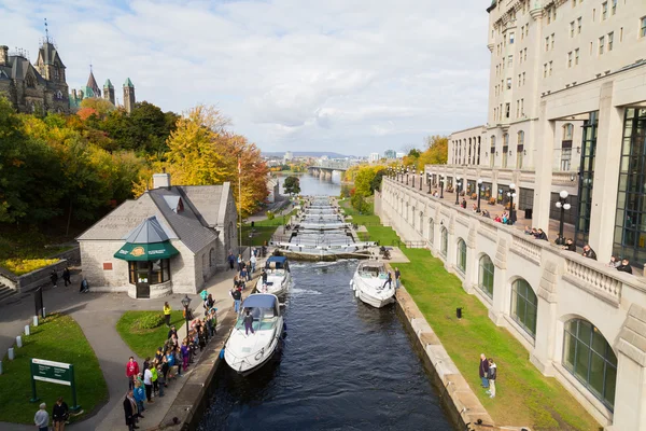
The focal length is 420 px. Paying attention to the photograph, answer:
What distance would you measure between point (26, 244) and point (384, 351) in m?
35.2

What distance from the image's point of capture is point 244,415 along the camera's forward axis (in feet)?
59.1

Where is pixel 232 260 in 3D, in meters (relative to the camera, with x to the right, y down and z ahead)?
(-8.15, 4.00, 38.06)

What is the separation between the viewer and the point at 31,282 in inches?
1203

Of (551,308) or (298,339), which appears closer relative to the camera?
(551,308)

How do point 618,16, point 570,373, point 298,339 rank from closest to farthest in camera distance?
1. point 570,373
2. point 298,339
3. point 618,16

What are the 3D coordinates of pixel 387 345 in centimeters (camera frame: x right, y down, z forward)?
(376, 761, 2494)

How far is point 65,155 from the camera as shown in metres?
42.8

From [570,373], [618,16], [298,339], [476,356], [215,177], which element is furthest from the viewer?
[215,177]

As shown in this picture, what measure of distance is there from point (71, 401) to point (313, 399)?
9829mm

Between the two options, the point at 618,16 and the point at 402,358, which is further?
the point at 618,16

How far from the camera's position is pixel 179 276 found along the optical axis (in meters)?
30.3

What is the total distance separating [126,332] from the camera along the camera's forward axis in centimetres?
2342

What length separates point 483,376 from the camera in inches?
683

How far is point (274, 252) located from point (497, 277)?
28028 mm

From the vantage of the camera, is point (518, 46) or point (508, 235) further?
point (518, 46)

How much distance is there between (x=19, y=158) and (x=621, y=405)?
1731 inches

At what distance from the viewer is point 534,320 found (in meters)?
20.4

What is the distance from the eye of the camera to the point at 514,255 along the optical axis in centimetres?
2264

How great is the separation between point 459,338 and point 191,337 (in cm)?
1398

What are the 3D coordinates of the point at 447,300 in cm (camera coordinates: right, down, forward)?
(862, 586, 2945)

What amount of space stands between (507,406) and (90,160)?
45928mm

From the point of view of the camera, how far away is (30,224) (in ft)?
140
